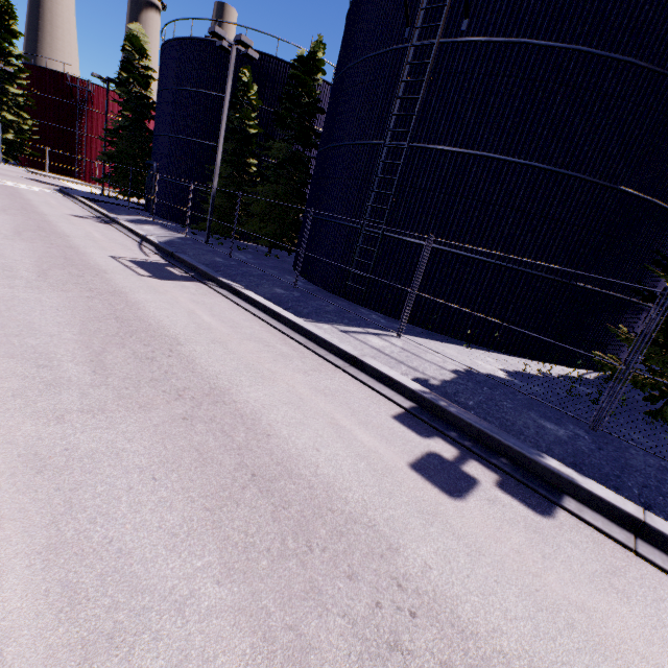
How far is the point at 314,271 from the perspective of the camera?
15570 millimetres

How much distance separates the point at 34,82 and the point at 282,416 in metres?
61.9

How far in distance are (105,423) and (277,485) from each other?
2127 millimetres

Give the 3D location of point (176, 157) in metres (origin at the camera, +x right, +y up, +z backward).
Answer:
(-11.71, 13.18, -24.89)

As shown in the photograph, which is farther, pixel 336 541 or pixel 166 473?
pixel 166 473

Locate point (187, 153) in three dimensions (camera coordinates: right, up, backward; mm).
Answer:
(-10736, 13182, -24453)

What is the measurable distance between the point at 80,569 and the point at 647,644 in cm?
480

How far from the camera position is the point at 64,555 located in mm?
2475

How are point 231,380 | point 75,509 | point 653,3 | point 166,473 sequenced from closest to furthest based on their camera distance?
point 75,509 < point 166,473 < point 231,380 < point 653,3

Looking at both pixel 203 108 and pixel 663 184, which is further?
pixel 203 108

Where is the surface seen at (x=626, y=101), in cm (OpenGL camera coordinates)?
(860, 682, -981)

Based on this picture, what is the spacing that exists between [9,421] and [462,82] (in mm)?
13746

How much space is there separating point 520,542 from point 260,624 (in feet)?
9.77

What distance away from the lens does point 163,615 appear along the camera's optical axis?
7.50 ft

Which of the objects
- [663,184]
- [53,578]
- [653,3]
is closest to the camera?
[53,578]

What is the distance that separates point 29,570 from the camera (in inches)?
91.9

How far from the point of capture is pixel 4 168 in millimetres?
35094

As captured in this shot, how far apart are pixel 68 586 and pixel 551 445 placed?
23.6 feet

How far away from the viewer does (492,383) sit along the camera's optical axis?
8.48 m

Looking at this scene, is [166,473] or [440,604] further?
[166,473]

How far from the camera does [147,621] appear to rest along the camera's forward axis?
7.32 ft

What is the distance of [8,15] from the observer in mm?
37312

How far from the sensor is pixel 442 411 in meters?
6.04
